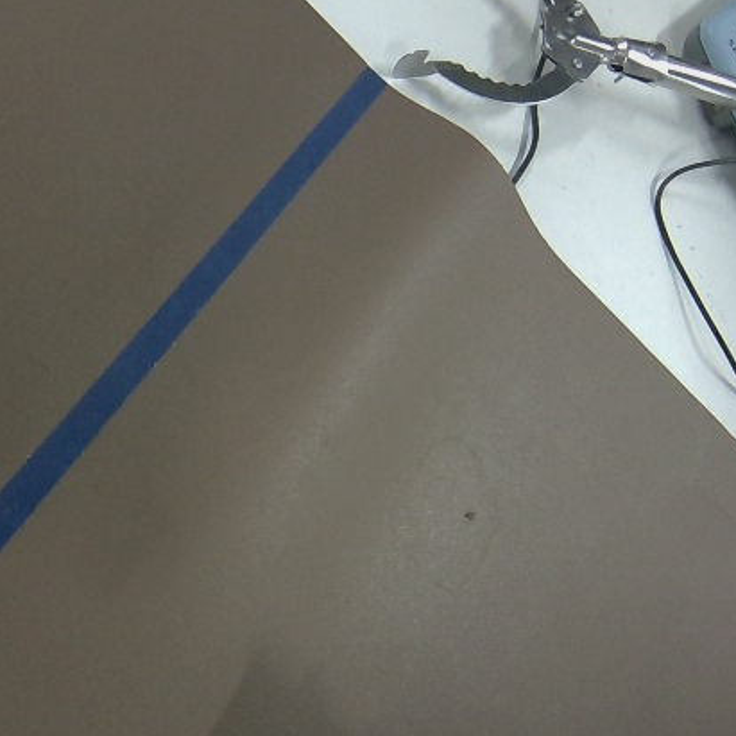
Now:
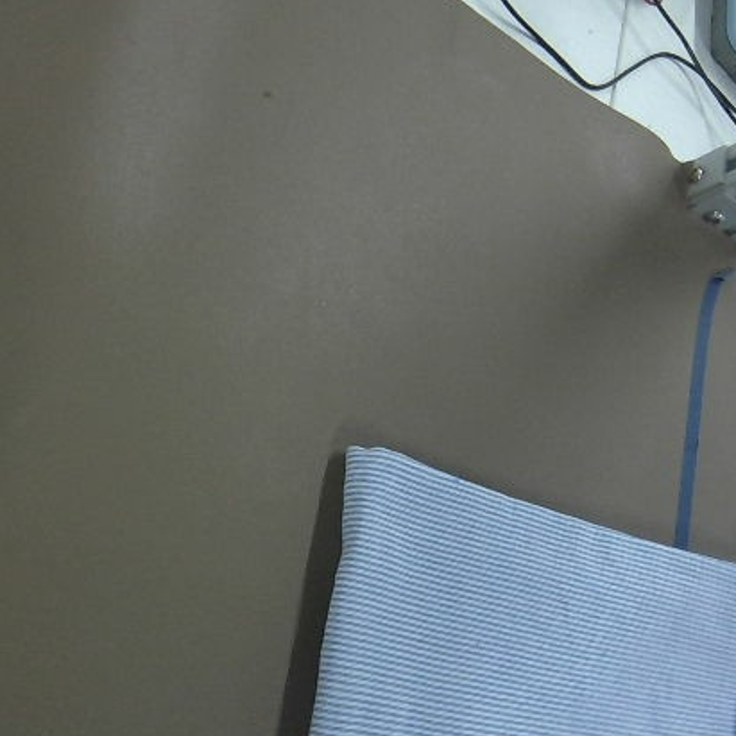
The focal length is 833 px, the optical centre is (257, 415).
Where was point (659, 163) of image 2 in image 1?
out of view
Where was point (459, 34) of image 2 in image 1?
[702, 456]
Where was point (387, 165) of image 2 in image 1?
[591, 618]
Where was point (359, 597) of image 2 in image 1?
out of view
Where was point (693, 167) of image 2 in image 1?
out of view
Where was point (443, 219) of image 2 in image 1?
[645, 697]
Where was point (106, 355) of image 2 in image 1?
out of view
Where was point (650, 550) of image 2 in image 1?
out of view
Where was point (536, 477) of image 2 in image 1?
out of view
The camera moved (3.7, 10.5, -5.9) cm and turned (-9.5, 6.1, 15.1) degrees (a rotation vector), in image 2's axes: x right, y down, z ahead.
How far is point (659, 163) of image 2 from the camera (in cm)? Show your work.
In image 1: out of view, so can't triangulate
Depth by eye ≈ 46.8 cm
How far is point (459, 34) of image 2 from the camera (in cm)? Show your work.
In image 1: (702, 456)
Lens distortion: small
Corrected for the turn = (702, 456) rotated by (9.5, -6.1, -15.1) degrees = (578, 218)
Disparity in y = 218 − 34 = 184 px
Pixels from centre = 218 − 415 = -197 px
Depth = (focal length × move down − pixels from centre × move ahead) / disparity = (833 × 10.5 − (-197) × (-5.9)) / 184 = (8746.5 − 1162.3) / 184 = 7584.2 / 184 = 41.2 cm
